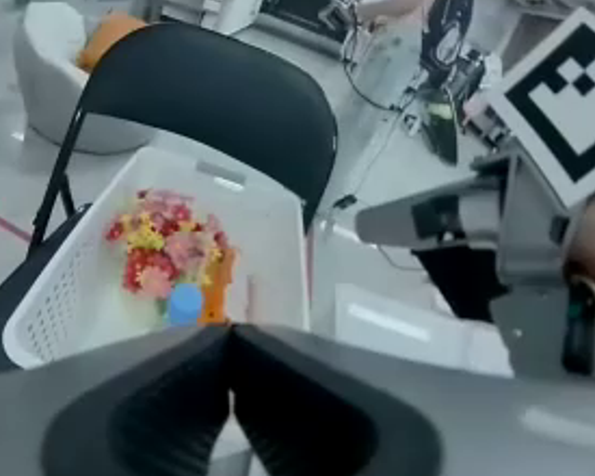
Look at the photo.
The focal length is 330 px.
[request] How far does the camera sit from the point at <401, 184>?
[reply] Roughly 2.39 metres from the viewpoint.
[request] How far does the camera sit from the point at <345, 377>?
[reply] Roughly 0.09 metres from the viewpoint.
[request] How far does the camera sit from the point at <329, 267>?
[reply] Roughly 1.43 metres from the viewpoint.
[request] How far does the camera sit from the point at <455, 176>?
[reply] Roughly 3.12 metres from the viewpoint.
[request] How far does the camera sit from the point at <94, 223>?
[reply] Roughly 0.32 metres from the viewpoint.
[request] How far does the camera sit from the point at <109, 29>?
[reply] Roughly 1.23 metres from the viewpoint.
